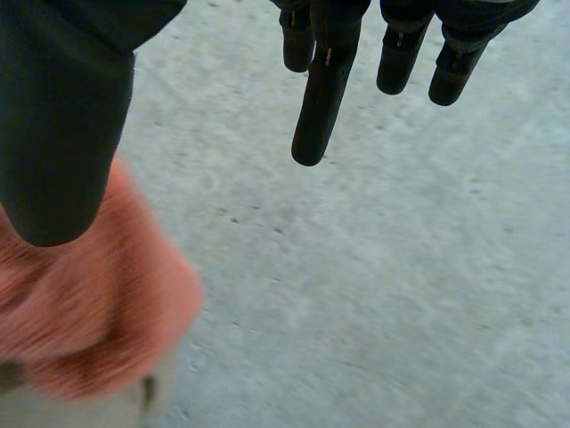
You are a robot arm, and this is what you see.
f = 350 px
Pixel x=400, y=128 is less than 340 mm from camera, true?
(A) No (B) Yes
A
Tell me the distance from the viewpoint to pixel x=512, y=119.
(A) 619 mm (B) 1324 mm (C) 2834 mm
A
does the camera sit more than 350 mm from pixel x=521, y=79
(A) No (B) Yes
B
